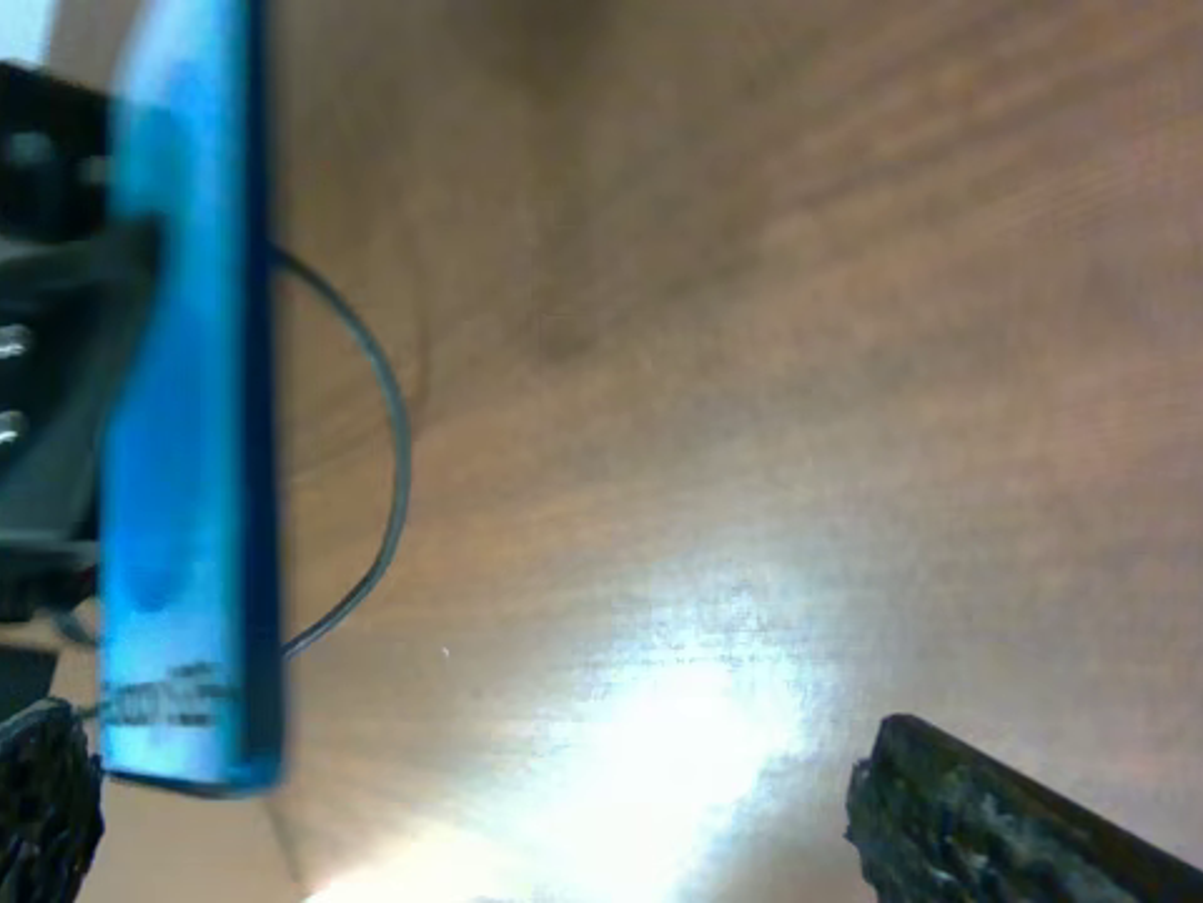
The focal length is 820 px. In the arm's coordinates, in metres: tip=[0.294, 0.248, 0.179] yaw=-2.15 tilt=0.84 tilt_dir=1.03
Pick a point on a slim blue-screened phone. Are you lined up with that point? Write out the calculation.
Slim blue-screened phone: pixel (194, 673)
Where the gripper would land if lowered straight down: (1031, 375)
Gap right in the image ≈ -0.045 m
Gap up in the image ≈ -0.009 m
Image right, in the arm's axes = (cos(yaw), sin(yaw)) = (cos(-2.15), sin(-2.15)) = (-0.547, -0.837)
Image up, in the arm's axes = (-sin(yaw), cos(yaw)) = (0.837, -0.547)
Move = gap right × image right + gap up × image up = -0.045 × (-0.547, -0.837) + (-0.009) × (0.837, -0.547) = (0.017, 0.043) m
New position = tip + move = (0.294, 0.248) + (0.017, 0.043) = (0.311, 0.291) m
Length of the move = √(0.017² + 0.043²) = 0.046 m
Lined up (within 0.02 m)? 0.046 ≥ 0.02, so no
